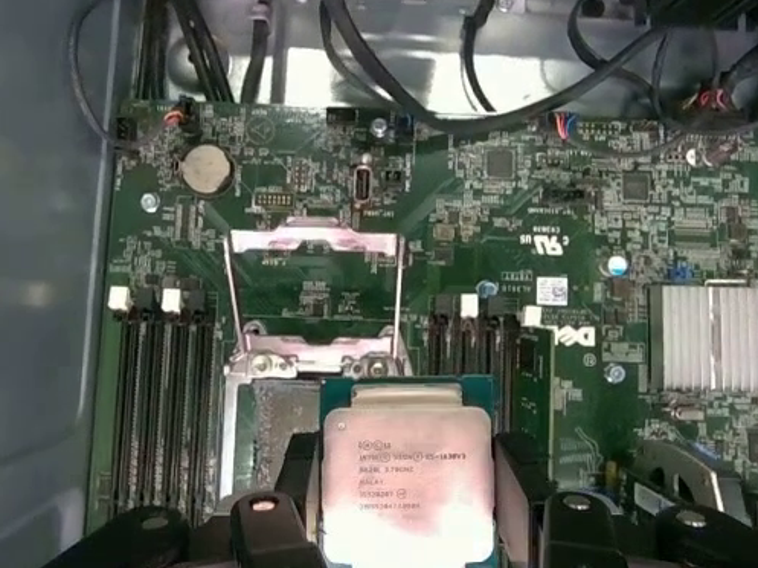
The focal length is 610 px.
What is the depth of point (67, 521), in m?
0.231
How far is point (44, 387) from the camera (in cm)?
21.0
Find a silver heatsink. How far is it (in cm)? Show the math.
Position in the image: (711, 335)
Edge pixels: (710, 281), (710, 391)
Apparent span = 391 - 281 = 110 px
Physical span ~ 4.4 cm
Depth = focal length * physical span / apparent span = 610 * 4.4 / 110 = 24.4 cm
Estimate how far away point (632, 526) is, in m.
0.111
